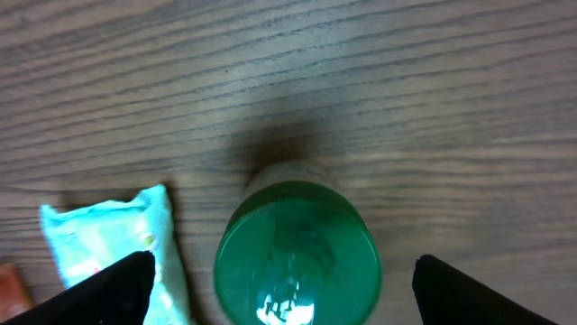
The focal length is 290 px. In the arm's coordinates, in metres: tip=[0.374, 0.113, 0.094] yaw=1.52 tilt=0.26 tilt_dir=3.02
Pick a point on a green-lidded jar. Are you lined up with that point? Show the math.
Green-lidded jar: pixel (299, 273)
Going straight down, the gripper lands at: (285, 253)
Offset right in the picture ≈ 0.005 m
Offset up in the picture ≈ -0.007 m
Picture right, in the arm's axes = (cos(yaw), sin(yaw)) = (cos(1.52), sin(1.52)) = (0.051, 0.999)
Picture up, in the arm's axes = (-sin(yaw), cos(yaw)) = (-0.999, 0.051)
Move = offset right × picture right + offset up × picture up = 0.005 × (0.051, 0.999) + (-0.007) × (-0.999, 0.051) = (0.007, 0.005) m
Goal = tip + move = (0.374, 0.113) + (0.007, 0.005) = (0.381, 0.118) m
Distance to move = √(0.007² + 0.005²) = 0.009 m
Lined up (within 0.02 m)? 0.009 < 0.02, so yes
